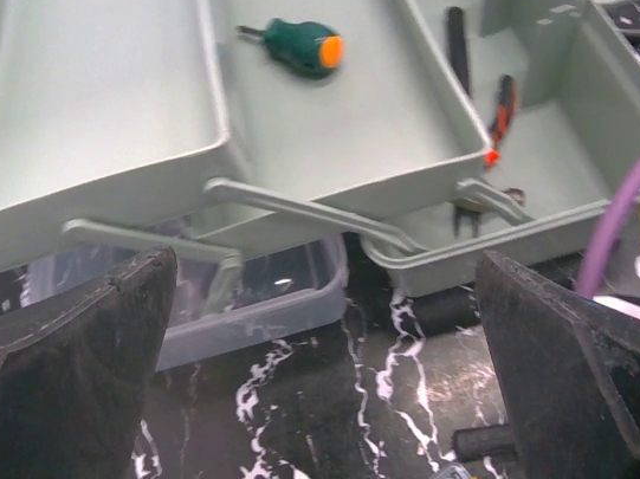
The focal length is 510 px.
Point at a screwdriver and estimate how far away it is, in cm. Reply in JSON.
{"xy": [304, 44], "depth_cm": 35.1}
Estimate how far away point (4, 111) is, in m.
0.319
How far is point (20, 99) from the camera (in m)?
0.321
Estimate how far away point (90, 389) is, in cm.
9.9
